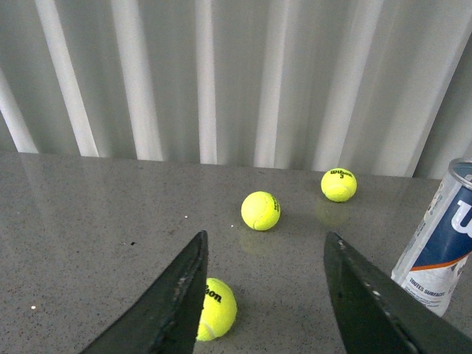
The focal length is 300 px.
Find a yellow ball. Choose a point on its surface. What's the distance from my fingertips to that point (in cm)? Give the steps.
Where the fingertips would meet: pixel (261, 243), depth: about 10.2 cm
Yellow ball: pixel (338, 181), depth: about 57.6 cm
Ahead = object depth - fingertip depth = 57.6 - 10.2 = 47.4 cm
Right of the fingertips: about 19.2 cm
Down from the fingertips: about -2.2 cm
Total distance = sqrt(ahead^2 + right^2 + down^2) = sqrt(47.4^2 + 19.2^2 + (-2.2)^2) = 51.2 cm
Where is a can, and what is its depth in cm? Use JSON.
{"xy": [428, 268], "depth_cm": 32.9}
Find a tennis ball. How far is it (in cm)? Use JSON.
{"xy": [220, 309], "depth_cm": 32.2}
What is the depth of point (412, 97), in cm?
61.2
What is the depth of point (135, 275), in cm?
41.9
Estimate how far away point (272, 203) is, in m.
0.488
